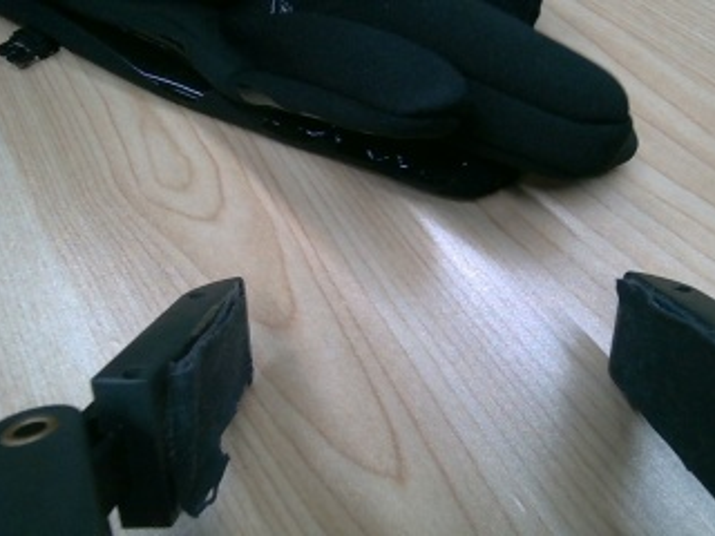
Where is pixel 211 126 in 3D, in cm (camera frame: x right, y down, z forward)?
(-4.1, -4.0, 14.1)

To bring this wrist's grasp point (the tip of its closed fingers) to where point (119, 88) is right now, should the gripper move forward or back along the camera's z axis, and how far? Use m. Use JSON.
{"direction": "forward", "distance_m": 0.039}

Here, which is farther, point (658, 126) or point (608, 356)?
point (658, 126)

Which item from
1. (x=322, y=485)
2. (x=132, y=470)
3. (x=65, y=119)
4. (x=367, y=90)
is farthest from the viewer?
(x=65, y=119)

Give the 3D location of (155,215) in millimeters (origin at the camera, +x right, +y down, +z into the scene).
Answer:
(-51, -13, 126)

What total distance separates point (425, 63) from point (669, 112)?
7.8 cm

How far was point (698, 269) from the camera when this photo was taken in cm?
11.0

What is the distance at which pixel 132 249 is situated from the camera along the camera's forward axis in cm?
12.1

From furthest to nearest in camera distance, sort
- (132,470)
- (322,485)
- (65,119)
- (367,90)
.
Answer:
(65,119) → (367,90) → (322,485) → (132,470)

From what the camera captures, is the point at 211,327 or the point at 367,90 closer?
the point at 211,327

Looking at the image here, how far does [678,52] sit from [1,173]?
20.3 centimetres

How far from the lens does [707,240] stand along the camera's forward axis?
114 millimetres

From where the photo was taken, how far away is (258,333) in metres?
0.11

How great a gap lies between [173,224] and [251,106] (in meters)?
0.04

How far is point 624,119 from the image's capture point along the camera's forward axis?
11.2 cm

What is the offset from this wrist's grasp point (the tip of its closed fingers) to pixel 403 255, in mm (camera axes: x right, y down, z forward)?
(-5, -9, 5)

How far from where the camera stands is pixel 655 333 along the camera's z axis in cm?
7.4

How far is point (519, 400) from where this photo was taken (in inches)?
3.85

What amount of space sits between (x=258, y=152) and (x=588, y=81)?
0.09 m

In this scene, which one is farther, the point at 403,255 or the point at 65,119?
the point at 65,119

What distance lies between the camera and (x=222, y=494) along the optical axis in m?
0.09

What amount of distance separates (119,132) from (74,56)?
41mm

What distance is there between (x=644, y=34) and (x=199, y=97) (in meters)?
0.14

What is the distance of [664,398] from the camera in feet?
0.24

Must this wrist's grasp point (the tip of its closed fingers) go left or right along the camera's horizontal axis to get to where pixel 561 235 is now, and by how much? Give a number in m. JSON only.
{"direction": "right", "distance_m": 0.034}

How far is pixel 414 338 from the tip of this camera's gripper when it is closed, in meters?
0.01

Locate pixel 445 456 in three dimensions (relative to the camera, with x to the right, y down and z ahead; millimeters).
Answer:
(17, 37, 93)
